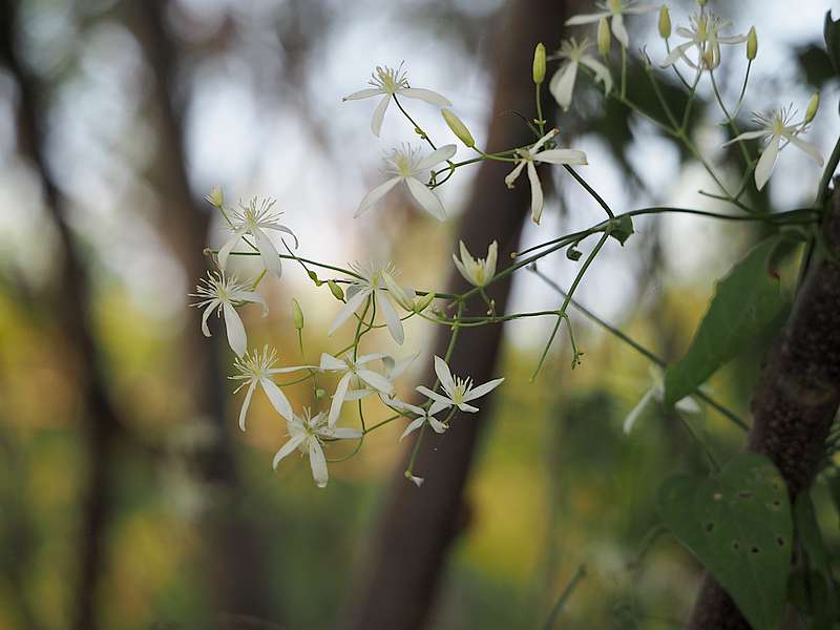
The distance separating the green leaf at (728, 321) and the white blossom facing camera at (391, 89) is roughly 4.1 inches.
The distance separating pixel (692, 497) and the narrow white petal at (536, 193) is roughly 4.0 inches.
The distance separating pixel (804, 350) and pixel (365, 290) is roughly 4.5 inches.
